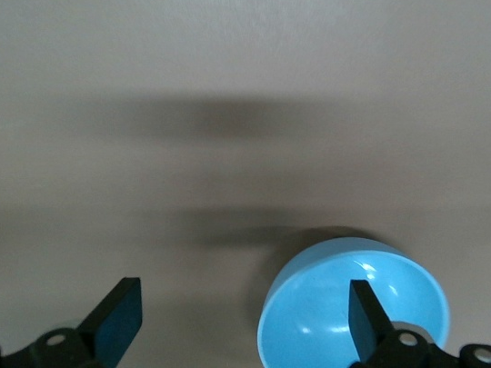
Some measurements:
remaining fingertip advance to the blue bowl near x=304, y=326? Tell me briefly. Approx. 11.6cm.
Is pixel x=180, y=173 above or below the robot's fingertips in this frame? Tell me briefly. In the frame, pixel x=180, y=173 is above the robot's fingertips.
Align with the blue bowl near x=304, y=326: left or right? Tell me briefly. Right, that's it.
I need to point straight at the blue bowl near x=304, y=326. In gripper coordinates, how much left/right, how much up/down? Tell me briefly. You'd move 3.9cm to the right and 9.0cm down.
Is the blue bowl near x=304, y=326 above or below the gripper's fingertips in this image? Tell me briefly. The blue bowl near x=304, y=326 appears below the gripper's fingertips in the image.
